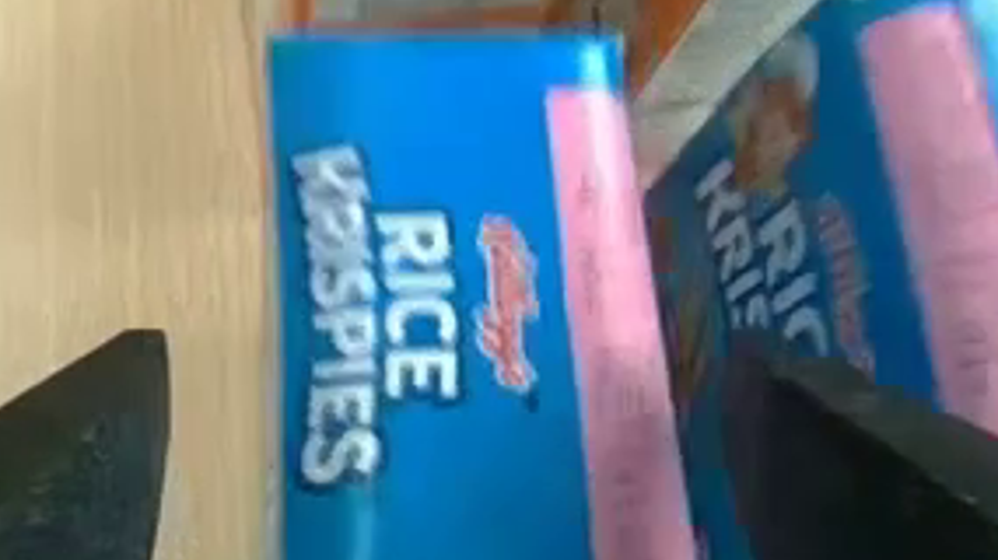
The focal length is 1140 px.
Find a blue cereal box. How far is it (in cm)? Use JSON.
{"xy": [484, 516], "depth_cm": 10.5}
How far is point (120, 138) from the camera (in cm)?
25.0
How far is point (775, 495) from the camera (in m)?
0.10
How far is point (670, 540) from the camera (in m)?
0.10
